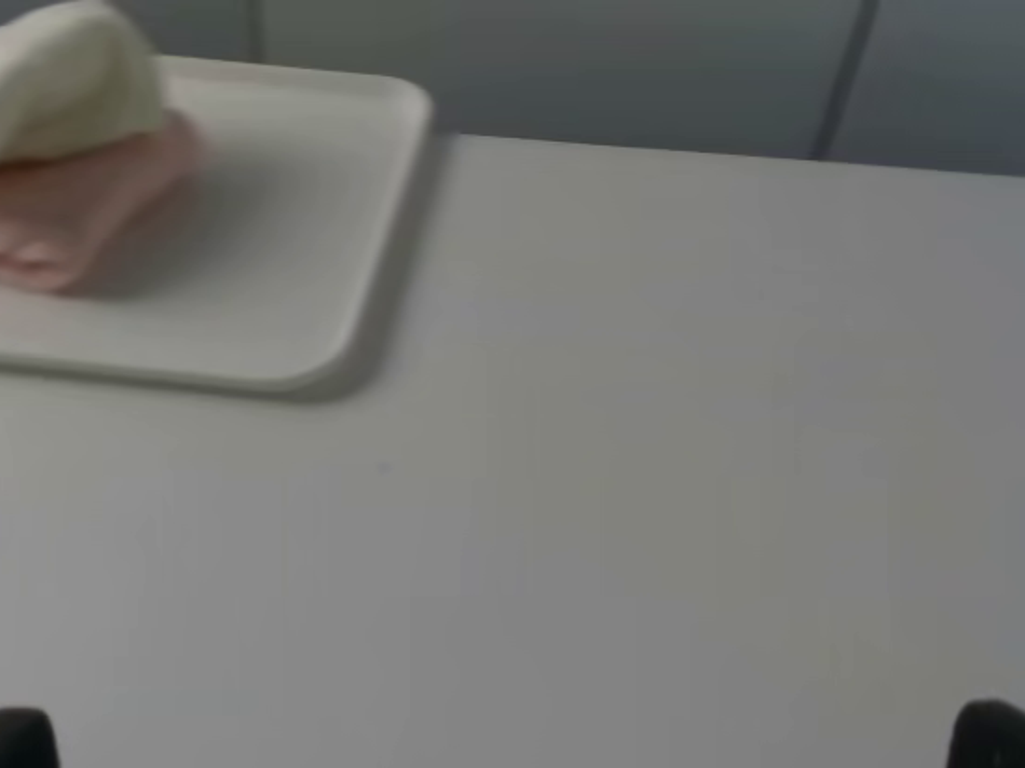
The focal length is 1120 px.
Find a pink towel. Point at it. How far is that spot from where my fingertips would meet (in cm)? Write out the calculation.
Where the fingertips would meet: pixel (499, 743), depth ~ 12.0 cm
Pink towel: pixel (32, 228), depth ~ 52.5 cm
Ahead = object depth - fingertip depth = 52.5 - 12.0 = 40.5 cm
Right of the fingertips ~ -20.1 cm
Down from the fingertips ~ -13.6 cm
Distance = sqrt(ahead**2 + right**2 + down**2) = sqrt(40.5**2 + (-20.1)**2 + (-13.6)**2) = 47.2 cm
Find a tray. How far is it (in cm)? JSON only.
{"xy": [239, 288], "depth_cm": 55.5}
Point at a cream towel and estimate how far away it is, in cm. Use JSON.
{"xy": [53, 84], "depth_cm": 49.5}
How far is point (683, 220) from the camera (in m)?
0.60
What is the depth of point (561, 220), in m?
0.59
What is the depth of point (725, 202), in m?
0.61
